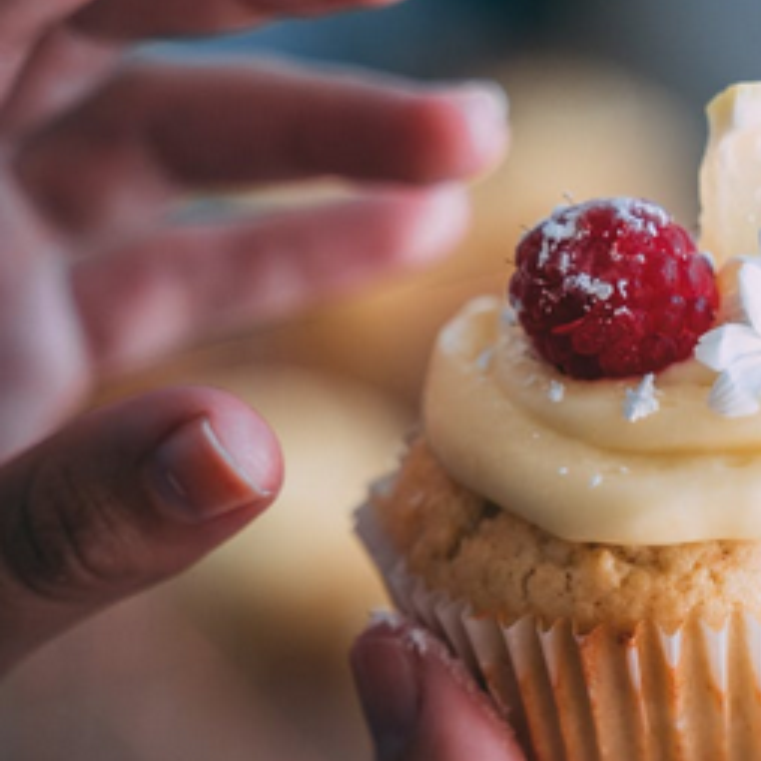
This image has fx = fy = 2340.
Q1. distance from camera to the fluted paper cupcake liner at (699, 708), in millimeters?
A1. About 270 mm.

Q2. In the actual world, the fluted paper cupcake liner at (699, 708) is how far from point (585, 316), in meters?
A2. About 0.049 m.

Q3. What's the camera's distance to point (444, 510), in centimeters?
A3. About 27.2 cm.

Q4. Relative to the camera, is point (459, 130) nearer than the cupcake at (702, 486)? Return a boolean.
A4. False

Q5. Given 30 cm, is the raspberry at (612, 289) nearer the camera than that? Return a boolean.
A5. True

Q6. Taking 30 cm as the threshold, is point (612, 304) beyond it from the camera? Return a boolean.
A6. False

